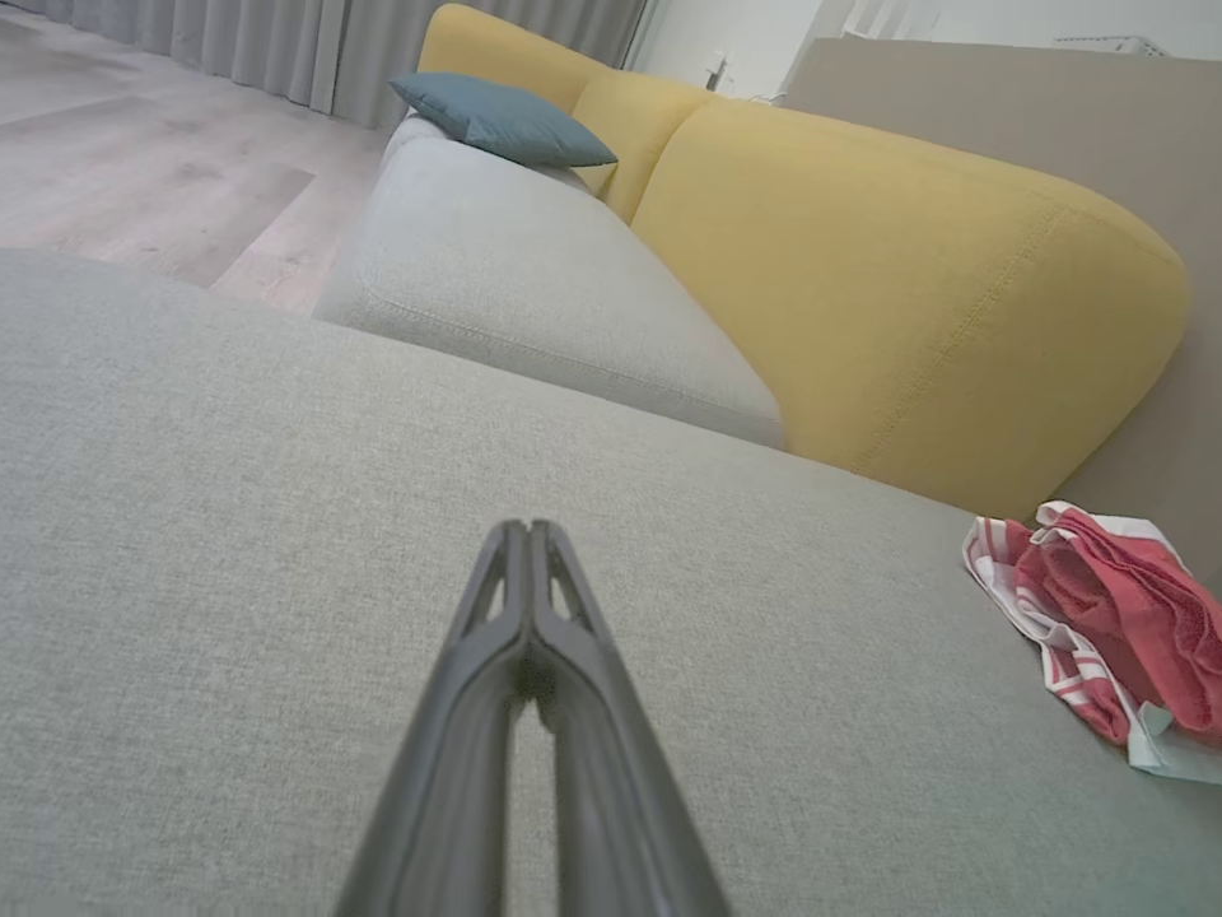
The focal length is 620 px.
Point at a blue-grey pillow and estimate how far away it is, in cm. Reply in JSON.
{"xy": [499, 117], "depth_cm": 156.6}
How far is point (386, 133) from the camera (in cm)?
335.8
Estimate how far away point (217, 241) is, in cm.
142.3
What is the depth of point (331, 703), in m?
0.204
